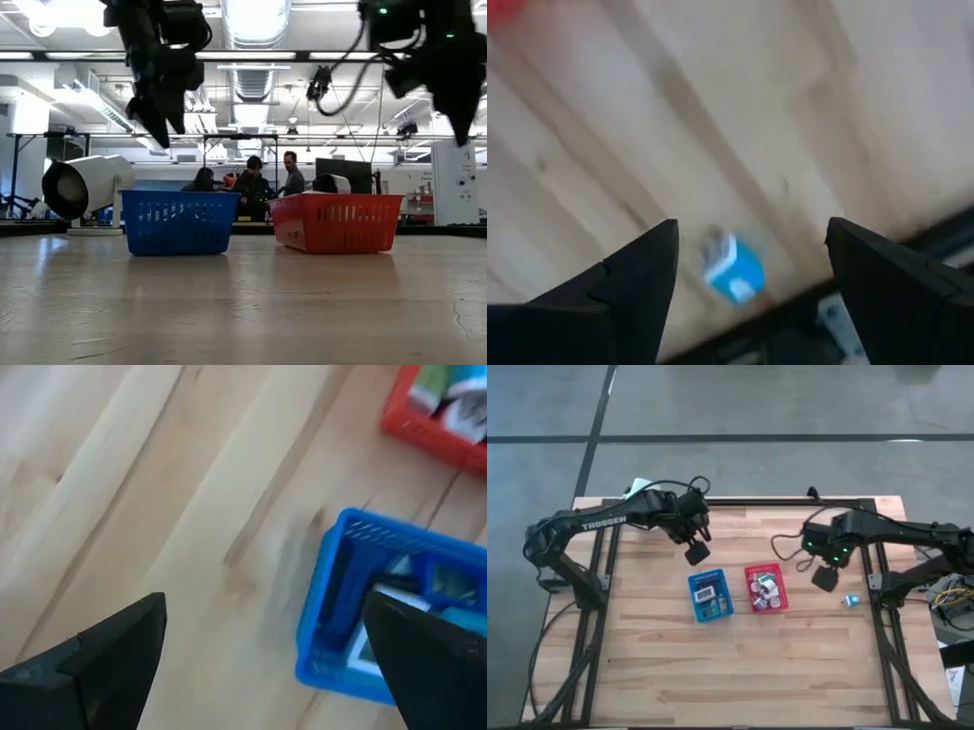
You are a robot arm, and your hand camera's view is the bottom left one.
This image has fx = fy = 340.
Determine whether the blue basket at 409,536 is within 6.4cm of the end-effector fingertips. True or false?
false

